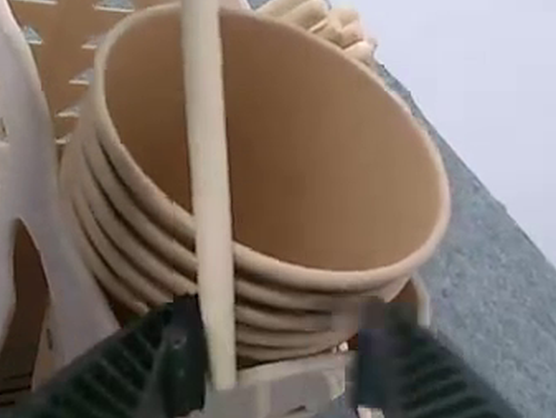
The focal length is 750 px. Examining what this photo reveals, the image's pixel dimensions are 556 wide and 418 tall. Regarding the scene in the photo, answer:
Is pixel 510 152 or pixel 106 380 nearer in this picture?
pixel 106 380

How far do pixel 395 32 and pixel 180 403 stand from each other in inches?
23.60

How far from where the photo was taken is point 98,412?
0.098 metres

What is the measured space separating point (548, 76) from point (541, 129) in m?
0.041

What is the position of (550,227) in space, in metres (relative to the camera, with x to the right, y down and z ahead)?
(0.215, 0.014, 0.605)

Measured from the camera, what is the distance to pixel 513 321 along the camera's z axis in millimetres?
525

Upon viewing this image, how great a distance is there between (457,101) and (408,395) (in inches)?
22.38

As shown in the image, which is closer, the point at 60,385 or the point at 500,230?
the point at 60,385

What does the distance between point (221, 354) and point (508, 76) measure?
53.4 cm

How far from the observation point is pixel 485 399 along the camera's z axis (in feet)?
0.335

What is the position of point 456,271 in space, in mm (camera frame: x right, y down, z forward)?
(123, 43, 528)

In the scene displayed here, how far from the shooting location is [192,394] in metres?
0.124

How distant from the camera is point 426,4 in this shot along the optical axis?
652 mm

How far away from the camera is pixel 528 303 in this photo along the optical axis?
544 mm

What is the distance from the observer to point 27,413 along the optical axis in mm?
95

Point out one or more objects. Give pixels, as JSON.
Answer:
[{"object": "cups", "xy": [271, 172]}]

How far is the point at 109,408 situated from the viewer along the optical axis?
0.325 feet
